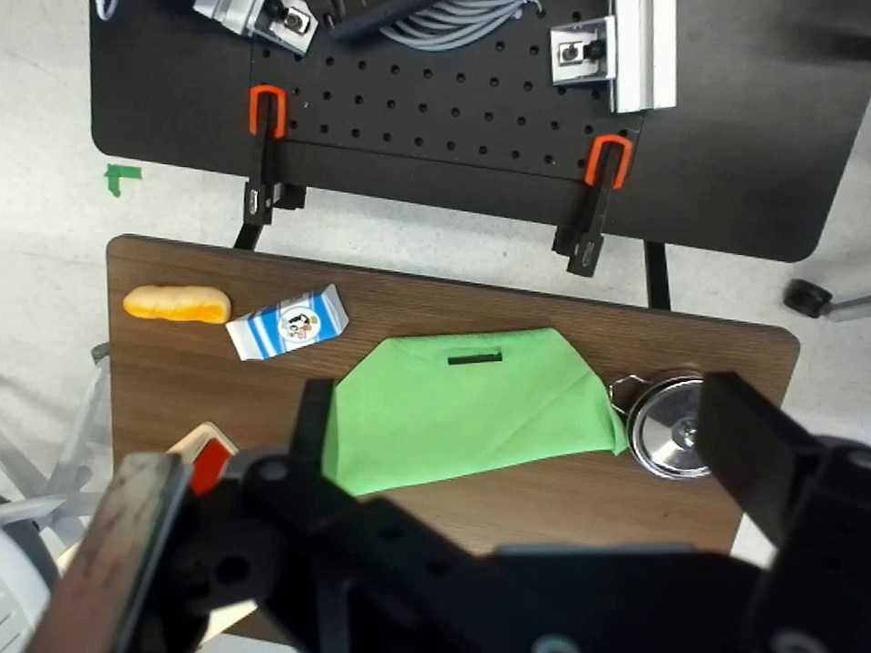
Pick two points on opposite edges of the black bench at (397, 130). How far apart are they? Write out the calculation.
Physical size ~ 60.9 cm
Edges: (92, 130), (856, 130)
Size in the image = 856 - 92 = 764 px
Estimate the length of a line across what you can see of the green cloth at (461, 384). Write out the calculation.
Physical size ~ 13.8 cm
Edges: (454, 335), (476, 473)
Size in the image = sqrt((476 - 454)**2 + (473 - 335)**2) = 140 px
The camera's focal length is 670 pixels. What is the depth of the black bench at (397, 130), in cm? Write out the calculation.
Distance = focal length * physical size / size in the image = 670 * 60.9 / 764 = 53.4 cm
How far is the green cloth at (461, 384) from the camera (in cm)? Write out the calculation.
Distance = focal length * physical size / size in the image = 670 * 13.8 / 140 = 66.0 cm
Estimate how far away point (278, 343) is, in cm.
61.4
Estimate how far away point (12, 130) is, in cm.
132.4
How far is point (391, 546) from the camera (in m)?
0.087
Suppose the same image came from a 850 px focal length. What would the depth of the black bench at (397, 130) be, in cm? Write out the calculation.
Distance = focal length * physical size / size in the image = 850 * 60.9 / 764 = 67.8 cm
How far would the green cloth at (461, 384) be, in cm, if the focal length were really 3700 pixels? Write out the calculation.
Distance = focal length * physical size / size in the image = 3700 * 13.8 / 140 = 364.7 cm
